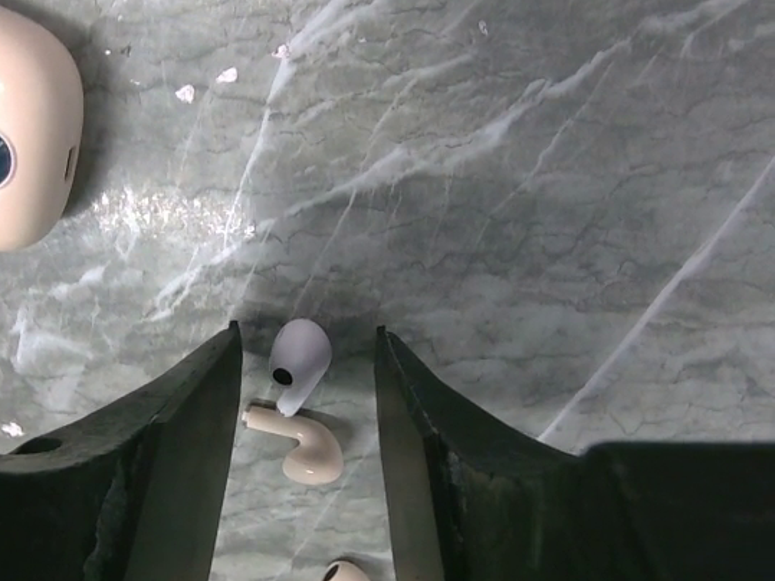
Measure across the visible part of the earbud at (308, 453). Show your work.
Physical span ≈ 2.6 cm
Opposite edges: (273, 410), (330, 480)
Span in the image = √((330 - 273)² + (480 - 410)²) = 90 px
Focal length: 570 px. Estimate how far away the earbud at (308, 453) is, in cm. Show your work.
Distance = focal length × physical span / span in the image = 570 × 2.6 / 90 = 16.5 cm
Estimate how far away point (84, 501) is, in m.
0.054
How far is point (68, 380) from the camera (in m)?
0.166
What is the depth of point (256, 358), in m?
0.157
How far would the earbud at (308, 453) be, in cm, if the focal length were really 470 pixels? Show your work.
Distance = focal length × physical span / span in the image = 470 × 2.6 / 90 = 13.6 cm
